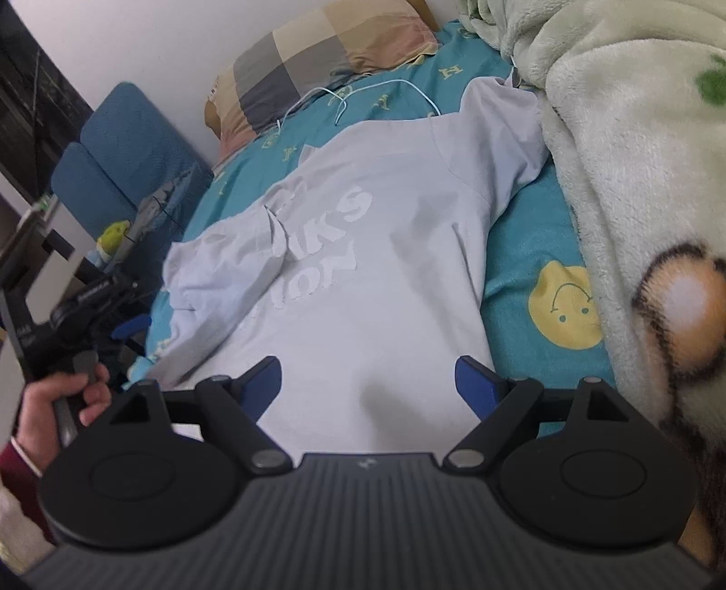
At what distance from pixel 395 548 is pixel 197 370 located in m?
0.366

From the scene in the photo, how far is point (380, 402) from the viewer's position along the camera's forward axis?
0.204m

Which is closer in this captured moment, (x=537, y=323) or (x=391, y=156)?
(x=537, y=323)

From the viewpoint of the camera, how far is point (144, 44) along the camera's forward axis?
0.820 metres

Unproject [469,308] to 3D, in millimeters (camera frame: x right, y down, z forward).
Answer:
(66, 17, 218)

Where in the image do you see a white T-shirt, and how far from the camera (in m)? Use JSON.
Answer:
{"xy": [385, 271], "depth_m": 0.271}

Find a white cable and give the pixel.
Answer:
[394, 81]

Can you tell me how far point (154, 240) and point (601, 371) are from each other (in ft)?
3.848

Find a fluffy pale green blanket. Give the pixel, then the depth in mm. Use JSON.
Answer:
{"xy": [635, 149], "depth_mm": 108}

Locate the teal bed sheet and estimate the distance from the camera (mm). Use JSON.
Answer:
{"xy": [536, 237], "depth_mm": 262}

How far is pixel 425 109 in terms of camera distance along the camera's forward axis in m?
0.482

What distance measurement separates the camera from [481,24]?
1.601 feet

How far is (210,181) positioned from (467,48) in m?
1.060

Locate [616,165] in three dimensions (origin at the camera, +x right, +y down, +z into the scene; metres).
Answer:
(0.116, -0.055, 0.120)

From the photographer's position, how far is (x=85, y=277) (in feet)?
2.229

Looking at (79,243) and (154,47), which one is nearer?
(154,47)

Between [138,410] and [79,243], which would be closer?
[138,410]

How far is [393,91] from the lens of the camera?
581 mm

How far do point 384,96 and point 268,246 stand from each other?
38.2cm

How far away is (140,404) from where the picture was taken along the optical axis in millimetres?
69

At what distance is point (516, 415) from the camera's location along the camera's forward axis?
73 millimetres
